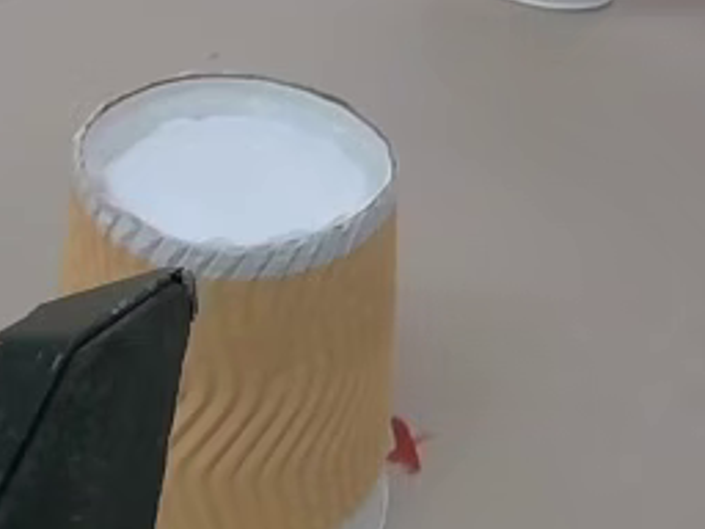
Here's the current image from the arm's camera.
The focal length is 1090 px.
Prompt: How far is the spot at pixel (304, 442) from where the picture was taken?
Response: 0.203 m

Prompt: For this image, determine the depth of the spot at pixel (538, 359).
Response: 0.278 m

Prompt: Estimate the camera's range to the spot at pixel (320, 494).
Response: 0.212 m

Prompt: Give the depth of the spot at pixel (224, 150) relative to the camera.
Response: 0.188 m

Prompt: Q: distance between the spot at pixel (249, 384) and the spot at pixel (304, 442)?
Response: 0.020 m

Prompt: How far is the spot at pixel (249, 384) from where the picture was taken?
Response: 0.190 m

